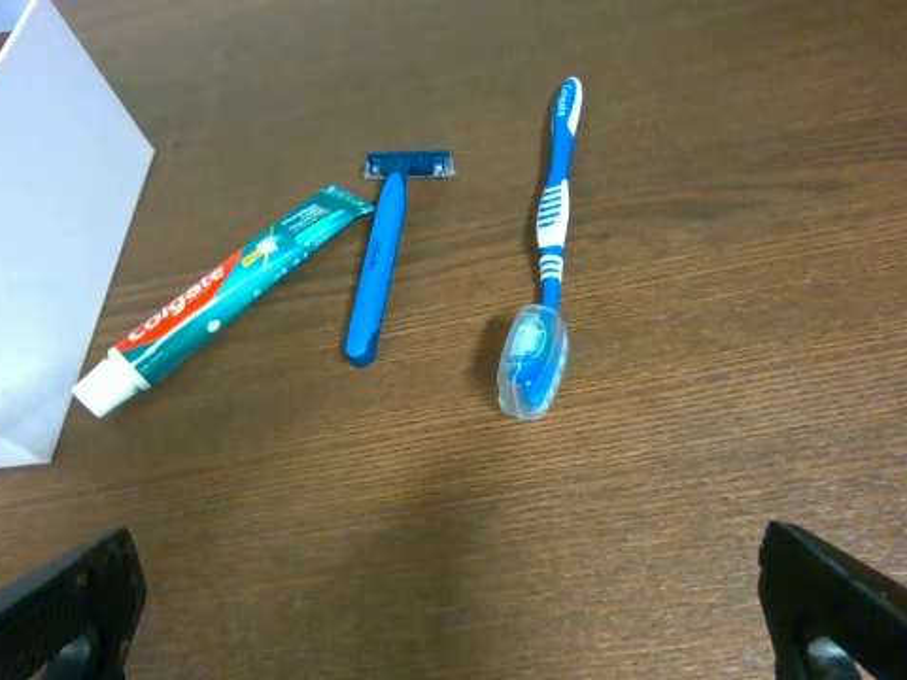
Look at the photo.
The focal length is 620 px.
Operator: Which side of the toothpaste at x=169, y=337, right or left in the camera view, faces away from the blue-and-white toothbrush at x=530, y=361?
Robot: Left
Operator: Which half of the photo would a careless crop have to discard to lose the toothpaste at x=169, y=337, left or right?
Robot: Left
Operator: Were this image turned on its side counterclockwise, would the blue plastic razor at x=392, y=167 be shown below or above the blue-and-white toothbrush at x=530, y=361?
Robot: Below
